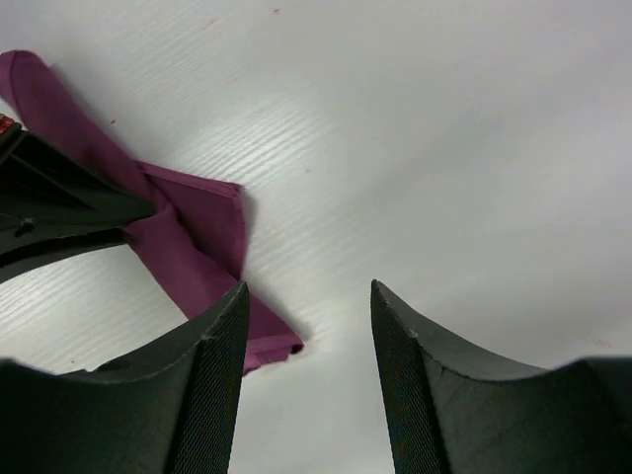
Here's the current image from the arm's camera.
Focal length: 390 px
| napkin pixel | (188,247) |
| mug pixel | Mug not visible |
